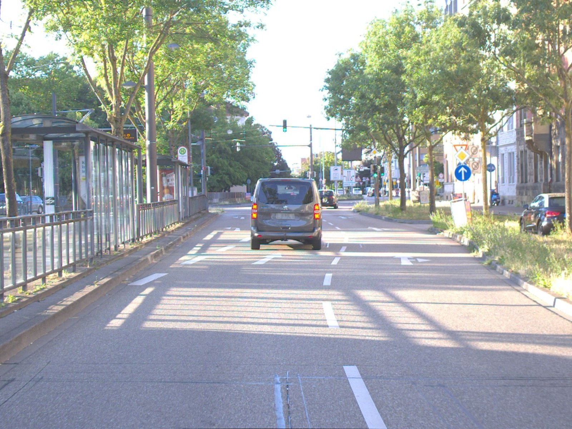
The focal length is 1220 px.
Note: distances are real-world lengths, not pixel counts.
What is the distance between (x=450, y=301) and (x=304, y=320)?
3307mm

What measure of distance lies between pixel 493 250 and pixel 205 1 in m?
9.24

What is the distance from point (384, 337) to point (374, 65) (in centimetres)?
5447

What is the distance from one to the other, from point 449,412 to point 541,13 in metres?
26.0

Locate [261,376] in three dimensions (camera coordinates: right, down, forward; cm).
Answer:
(-20, 131, 995)

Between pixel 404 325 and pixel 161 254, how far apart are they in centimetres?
1313

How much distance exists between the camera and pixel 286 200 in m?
31.0

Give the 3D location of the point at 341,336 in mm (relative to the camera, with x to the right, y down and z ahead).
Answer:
(579, 1266, 12829)

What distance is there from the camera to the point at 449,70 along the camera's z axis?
45.1m

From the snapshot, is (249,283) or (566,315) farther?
(249,283)

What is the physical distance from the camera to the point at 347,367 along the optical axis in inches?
417

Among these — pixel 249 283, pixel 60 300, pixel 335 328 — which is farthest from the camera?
pixel 249 283

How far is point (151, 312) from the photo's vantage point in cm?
1496

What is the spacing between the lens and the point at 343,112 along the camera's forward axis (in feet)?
222

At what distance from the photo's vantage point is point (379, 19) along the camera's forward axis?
227 feet

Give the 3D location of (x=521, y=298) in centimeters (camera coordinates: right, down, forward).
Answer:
(332, 118, 1734)

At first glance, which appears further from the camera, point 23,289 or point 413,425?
point 23,289

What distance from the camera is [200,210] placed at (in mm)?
55870

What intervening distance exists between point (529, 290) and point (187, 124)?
39553 mm

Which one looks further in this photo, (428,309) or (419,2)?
(419,2)

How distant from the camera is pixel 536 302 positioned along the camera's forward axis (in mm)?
16770

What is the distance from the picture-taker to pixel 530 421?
8.27m

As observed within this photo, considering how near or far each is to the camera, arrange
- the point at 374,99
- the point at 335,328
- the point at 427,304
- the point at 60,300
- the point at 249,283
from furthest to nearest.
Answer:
the point at 374,99 → the point at 249,283 → the point at 427,304 → the point at 60,300 → the point at 335,328
